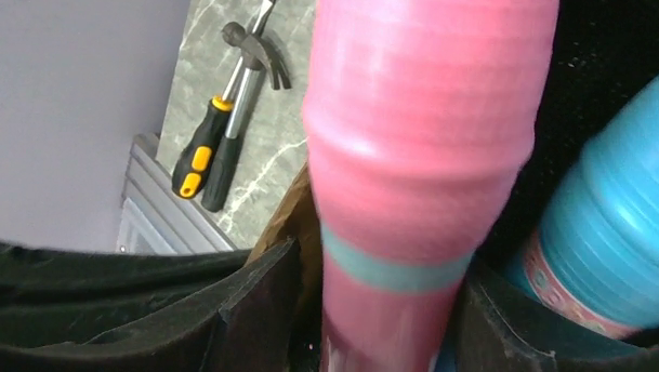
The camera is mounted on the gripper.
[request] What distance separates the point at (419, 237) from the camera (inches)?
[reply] 3.6
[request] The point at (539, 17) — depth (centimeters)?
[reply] 7.6
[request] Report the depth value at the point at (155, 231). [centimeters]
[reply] 52.3
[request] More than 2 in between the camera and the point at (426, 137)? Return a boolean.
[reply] true
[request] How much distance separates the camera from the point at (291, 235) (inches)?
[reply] 5.8
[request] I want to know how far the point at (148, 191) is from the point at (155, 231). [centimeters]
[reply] 4.3
